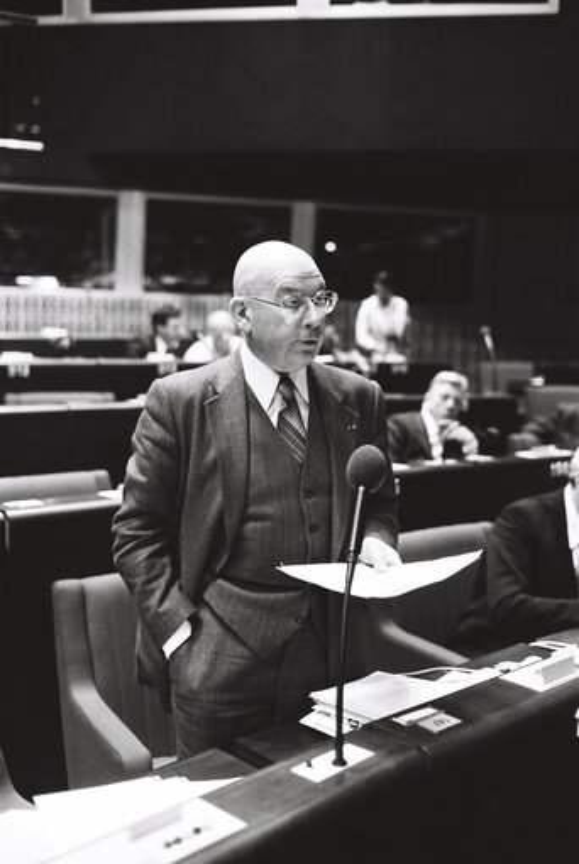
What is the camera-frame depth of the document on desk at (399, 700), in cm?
168.1
